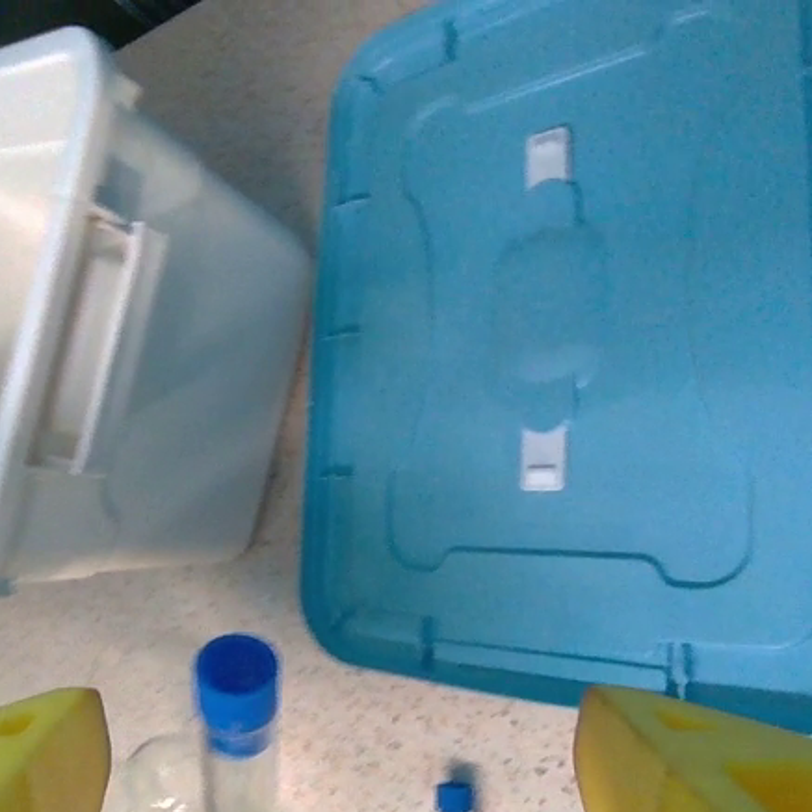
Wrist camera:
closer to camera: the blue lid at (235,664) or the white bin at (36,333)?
The blue lid.
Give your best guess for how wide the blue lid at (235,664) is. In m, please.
0.014 metres.
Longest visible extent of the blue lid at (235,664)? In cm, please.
2.1 centimetres.
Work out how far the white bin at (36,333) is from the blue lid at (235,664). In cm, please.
18.0 centimetres.
